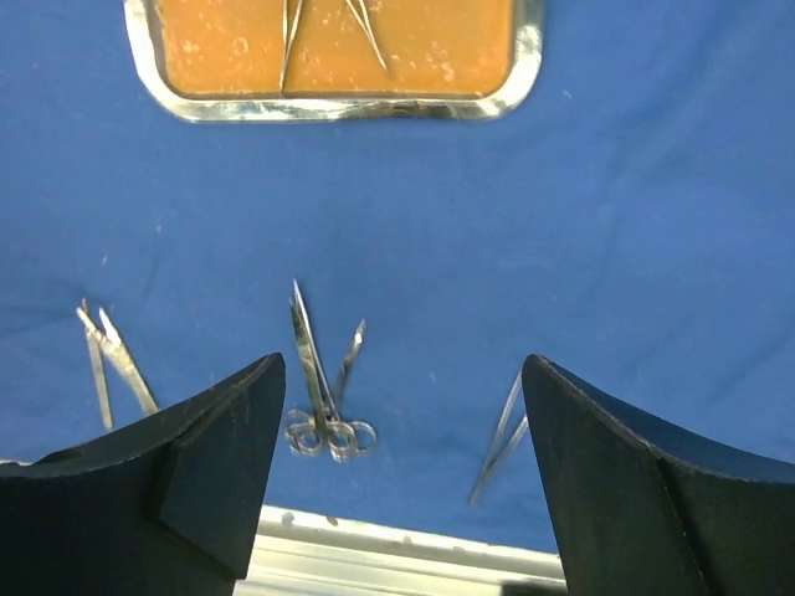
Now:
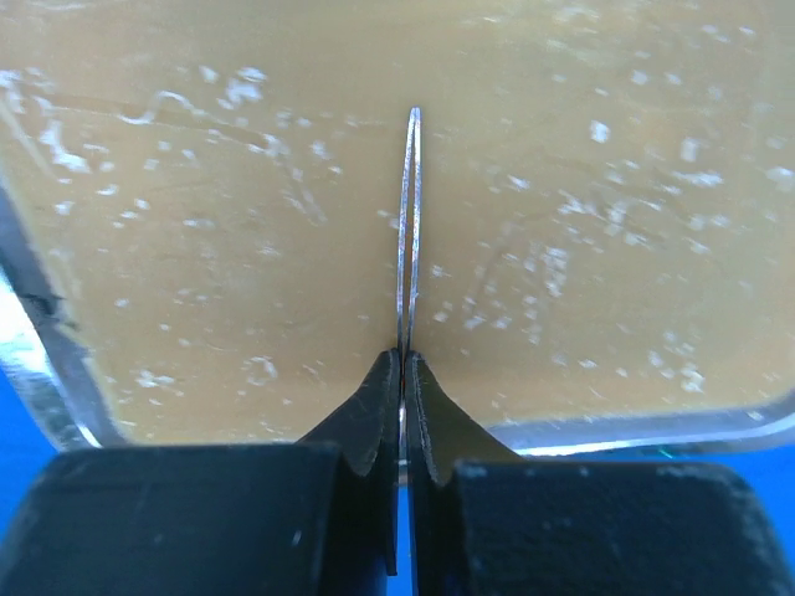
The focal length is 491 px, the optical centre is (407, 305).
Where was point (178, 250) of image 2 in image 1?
out of view
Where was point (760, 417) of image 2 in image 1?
[481, 95]
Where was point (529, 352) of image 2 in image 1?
[367, 47]
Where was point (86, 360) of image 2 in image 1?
[162, 31]
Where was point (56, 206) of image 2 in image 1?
out of view
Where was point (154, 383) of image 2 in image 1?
[190, 48]
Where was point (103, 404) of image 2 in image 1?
[165, 57]
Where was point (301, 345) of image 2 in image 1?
[261, 33]
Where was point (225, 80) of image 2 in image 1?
out of view
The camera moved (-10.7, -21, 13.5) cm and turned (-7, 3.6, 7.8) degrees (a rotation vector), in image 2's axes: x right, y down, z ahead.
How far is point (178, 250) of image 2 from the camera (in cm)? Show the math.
Match in image 1: out of view, so can't triangulate
Depth by eye ~ 13.4 cm
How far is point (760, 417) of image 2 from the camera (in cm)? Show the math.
Match in image 1: (481, 95)
Lens distortion: small
Without the rotation = (481, 95) rotated by (7, -3.6, -7.8) degrees = (418, 15)
Shift in y = 15 - 417 = -402 px
Pixels from centre = 15 - 305 = -290 px
Depth = (focal length * move down - pixels from centre * move ahead) / shift = (491 * (-21) - (-290) * 13.5) / (-402) = (-10311 - (-3915)) / (-402) = -6396 / (-402) = 15.9 cm
